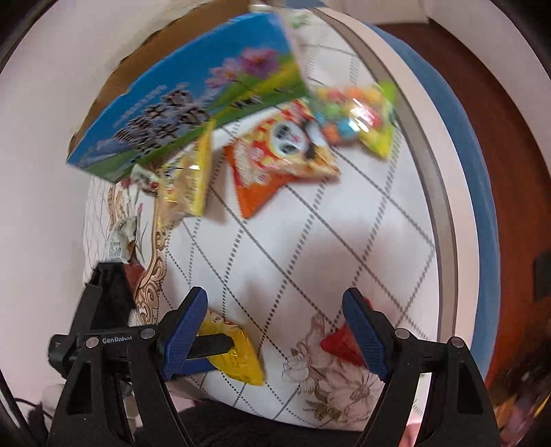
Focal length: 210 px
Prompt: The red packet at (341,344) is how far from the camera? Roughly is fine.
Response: about 150 mm

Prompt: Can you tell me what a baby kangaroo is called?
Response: A baby kangaroo is called a joey.

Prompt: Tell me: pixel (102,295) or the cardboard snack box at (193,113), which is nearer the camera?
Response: pixel (102,295)

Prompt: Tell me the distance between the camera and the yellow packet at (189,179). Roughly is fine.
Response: about 175 mm

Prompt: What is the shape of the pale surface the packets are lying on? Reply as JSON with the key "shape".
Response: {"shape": "round"}

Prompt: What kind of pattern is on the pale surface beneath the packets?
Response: It has a floral pattern.

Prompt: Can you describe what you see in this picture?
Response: Your black gripper fingers are reaching over a pale patterned surface where several small, colourful wrapped packets lie near an open box.

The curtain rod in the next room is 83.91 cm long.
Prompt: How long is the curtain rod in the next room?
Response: 83.91 cm

